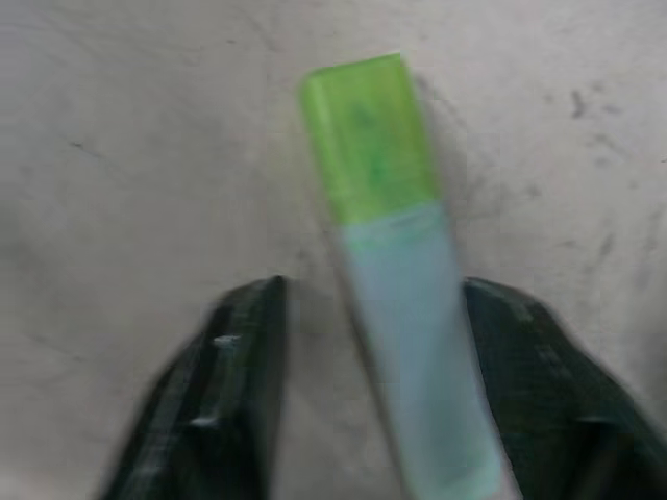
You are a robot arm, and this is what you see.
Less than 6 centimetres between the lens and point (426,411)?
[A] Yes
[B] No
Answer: [B]
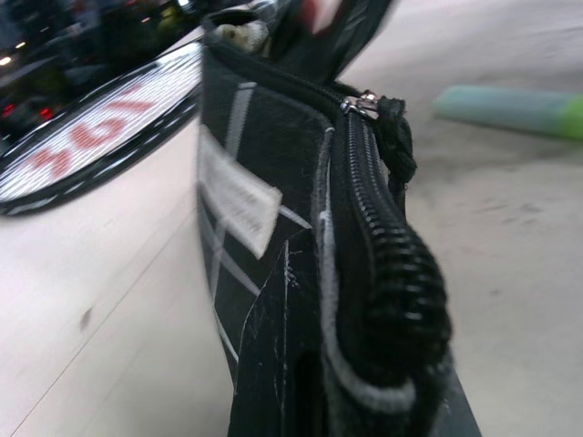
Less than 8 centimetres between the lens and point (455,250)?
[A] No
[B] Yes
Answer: [A]
